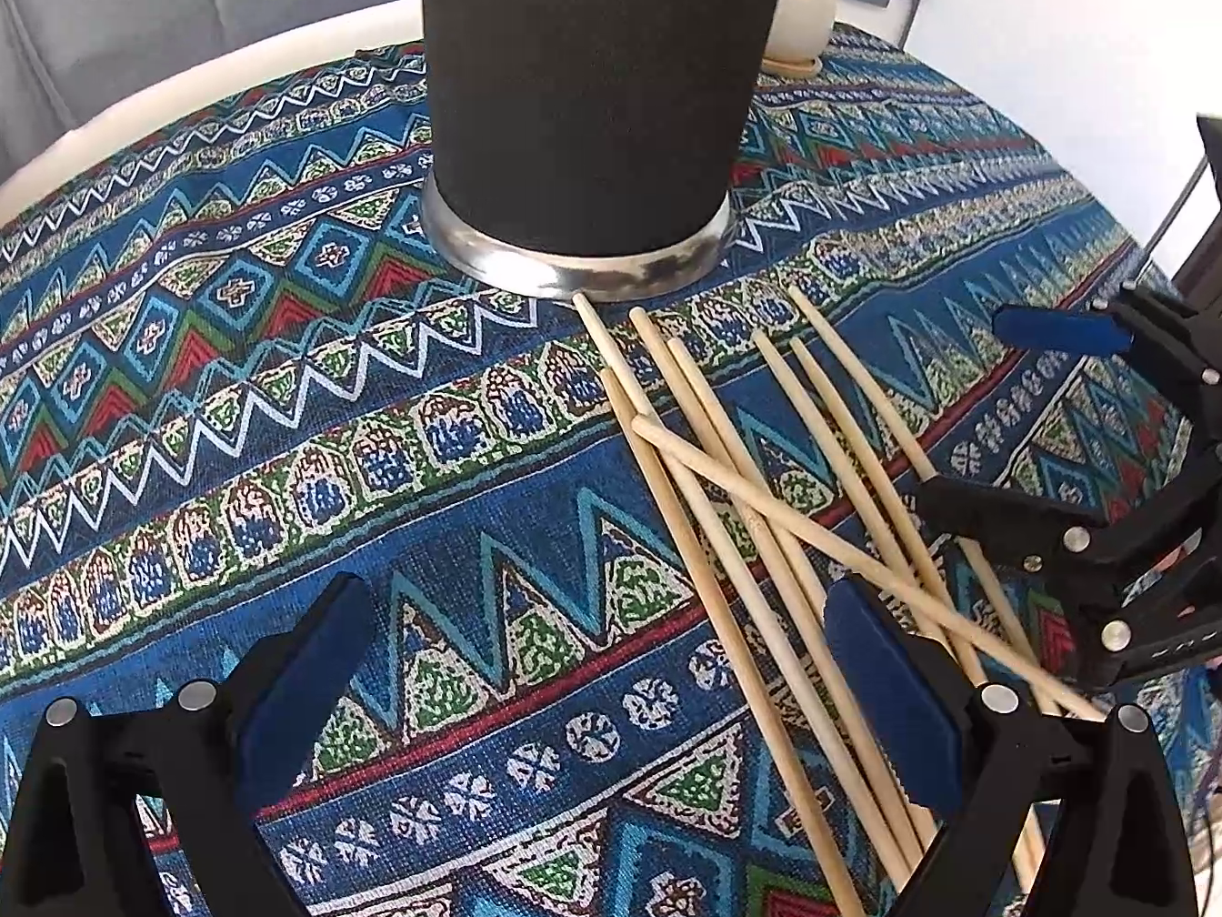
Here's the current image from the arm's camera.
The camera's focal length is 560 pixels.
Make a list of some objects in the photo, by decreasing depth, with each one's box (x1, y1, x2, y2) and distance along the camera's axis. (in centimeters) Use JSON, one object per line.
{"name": "wooden stick", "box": [791, 287, 1057, 713], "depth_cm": 14.4}
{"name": "wooden stick", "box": [630, 309, 923, 875], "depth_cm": 12.6}

